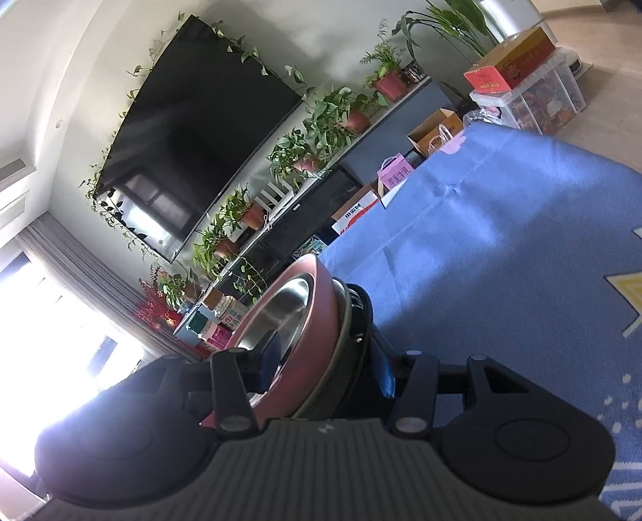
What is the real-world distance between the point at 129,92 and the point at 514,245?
193.2cm

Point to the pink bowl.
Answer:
(316, 320)

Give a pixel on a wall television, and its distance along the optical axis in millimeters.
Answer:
(200, 132), 1420 millimeters

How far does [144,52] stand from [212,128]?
2.258 feet

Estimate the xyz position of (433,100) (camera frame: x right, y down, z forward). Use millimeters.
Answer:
(501, -755, 1140)

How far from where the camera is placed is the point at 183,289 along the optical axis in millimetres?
1910

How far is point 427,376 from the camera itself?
7.7 centimetres

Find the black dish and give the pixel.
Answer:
[361, 316]

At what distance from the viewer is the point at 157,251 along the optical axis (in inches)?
74.41

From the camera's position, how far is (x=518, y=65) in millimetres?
659

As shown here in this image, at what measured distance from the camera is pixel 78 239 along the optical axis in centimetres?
190.5

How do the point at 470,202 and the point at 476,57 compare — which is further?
the point at 476,57

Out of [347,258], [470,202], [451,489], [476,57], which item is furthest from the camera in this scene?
[476,57]

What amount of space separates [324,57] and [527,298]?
155.4 centimetres

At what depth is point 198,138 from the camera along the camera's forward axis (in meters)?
1.44

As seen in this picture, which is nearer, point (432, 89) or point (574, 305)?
point (574, 305)

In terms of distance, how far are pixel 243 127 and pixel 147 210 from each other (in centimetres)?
87.5

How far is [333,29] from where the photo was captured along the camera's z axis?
45.31 inches

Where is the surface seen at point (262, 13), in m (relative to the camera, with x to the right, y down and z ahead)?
(-0.317, -1.316, 1.108)

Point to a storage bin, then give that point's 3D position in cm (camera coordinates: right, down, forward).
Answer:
[533, 95], at (72.2, -58.5, 70.5)

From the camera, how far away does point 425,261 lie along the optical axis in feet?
0.76
